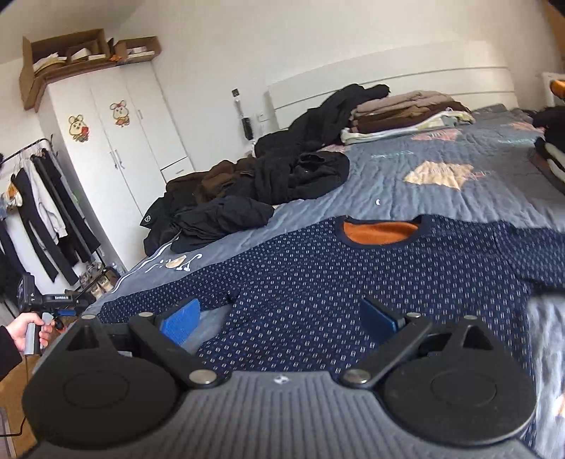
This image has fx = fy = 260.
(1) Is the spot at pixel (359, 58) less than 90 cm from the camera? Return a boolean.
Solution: False
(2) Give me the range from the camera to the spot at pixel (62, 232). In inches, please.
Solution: Around 54.4 in
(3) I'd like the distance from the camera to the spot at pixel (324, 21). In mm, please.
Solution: Around 1324 mm
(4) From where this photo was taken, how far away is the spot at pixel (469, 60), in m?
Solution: Around 1.013 m
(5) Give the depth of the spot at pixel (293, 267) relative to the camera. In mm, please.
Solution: Around 449 mm
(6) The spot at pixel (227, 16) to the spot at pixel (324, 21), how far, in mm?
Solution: Around 820 mm
